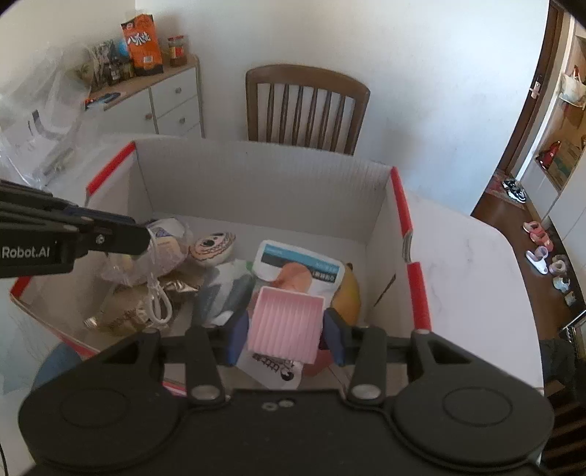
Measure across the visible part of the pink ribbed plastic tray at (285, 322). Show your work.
Real span ≈ 3.6 cm
Opposite edges: (279, 358), (292, 291)
Apparent span = √((292 - 279)² + (358 - 291)²) = 68 px
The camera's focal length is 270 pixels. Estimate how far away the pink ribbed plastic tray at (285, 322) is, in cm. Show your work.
Depth = focal length · real span / apparent span = 270 · 3.6 / 68 = 14.3 cm
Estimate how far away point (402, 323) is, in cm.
15.5
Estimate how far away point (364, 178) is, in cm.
24.4
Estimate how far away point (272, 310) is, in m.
0.14
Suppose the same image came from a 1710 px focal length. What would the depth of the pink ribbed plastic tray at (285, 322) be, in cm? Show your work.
Depth = focal length · real span / apparent span = 1710 · 3.6 / 68 = 90.5 cm
